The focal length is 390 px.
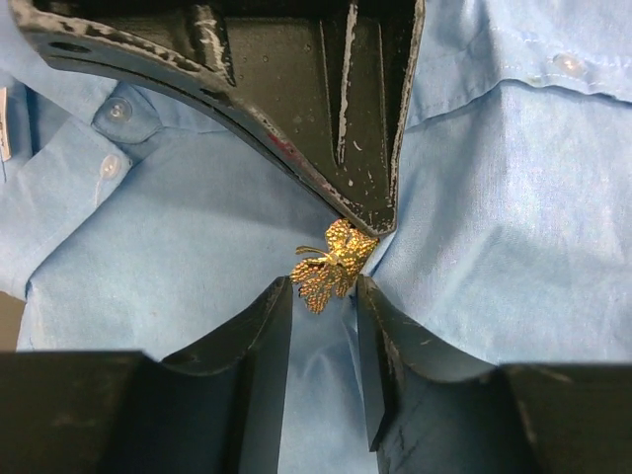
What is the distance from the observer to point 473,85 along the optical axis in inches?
6.48

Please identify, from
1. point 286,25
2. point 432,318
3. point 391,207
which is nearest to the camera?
point 286,25

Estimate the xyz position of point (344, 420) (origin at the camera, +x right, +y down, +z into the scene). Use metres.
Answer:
(0.011, 0.083, 0.176)

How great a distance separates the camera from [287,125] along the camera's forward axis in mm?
111

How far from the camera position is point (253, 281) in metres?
0.18

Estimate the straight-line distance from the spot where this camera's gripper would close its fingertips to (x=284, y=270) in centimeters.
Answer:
3.5

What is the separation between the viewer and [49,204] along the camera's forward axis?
0.19 meters

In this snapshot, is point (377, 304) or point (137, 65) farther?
point (377, 304)

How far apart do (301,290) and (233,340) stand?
63 mm

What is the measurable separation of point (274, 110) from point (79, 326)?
0.524ft

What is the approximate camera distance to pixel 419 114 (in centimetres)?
16.8

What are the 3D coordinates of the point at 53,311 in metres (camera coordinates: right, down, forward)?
(-0.136, 0.038, 0.195)

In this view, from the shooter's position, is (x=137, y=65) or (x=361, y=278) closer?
(x=137, y=65)

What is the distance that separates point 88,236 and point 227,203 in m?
0.08

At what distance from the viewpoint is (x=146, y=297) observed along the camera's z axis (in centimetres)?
19.1

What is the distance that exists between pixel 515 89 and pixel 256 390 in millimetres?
160

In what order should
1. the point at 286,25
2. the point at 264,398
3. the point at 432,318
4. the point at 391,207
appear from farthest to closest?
the point at 432,318 > the point at 391,207 > the point at 286,25 > the point at 264,398

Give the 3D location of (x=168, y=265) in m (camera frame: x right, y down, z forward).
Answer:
(-0.075, 0.014, 0.189)

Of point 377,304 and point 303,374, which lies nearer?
point 377,304

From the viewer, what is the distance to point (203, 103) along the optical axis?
115mm

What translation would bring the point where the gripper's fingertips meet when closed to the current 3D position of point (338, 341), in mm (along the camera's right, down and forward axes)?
(7, 28, 26)

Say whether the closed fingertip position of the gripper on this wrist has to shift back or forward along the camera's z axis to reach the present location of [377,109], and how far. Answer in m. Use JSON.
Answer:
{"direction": "back", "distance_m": 0.022}

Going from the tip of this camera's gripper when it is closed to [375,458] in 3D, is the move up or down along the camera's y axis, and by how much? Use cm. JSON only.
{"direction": "down", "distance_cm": 3.0}

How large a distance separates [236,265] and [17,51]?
0.466ft

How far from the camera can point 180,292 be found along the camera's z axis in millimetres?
188

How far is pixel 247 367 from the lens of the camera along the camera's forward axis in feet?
0.22

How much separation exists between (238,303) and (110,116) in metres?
0.11
